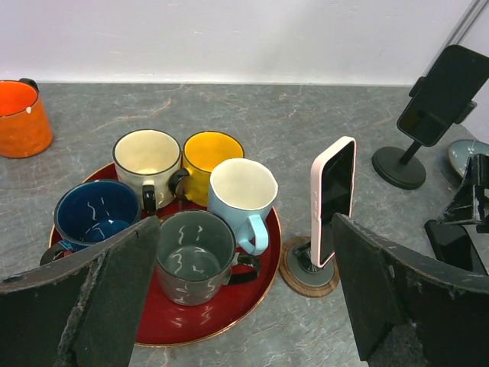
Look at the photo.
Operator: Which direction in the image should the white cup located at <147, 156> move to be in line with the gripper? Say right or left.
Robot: Right
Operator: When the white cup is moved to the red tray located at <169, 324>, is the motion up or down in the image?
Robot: Down
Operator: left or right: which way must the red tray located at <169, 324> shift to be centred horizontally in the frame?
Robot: Right
